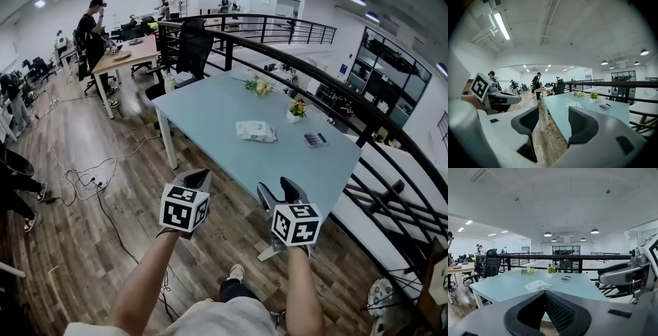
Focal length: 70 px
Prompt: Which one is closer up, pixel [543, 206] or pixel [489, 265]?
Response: Looks like pixel [489, 265].

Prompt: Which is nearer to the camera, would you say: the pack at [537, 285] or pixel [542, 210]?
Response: The pack at [537, 285], it seems.

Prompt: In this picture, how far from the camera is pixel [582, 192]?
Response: Somewhere near 2.41 m.

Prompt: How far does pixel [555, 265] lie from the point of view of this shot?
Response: Around 7.91 m.

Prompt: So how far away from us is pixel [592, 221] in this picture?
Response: Roughly 4.52 m from the viewpoint.

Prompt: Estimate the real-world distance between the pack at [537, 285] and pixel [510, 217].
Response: It's about 3.51 m.

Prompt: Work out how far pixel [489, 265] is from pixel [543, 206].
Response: That's roughly 3.46 m.

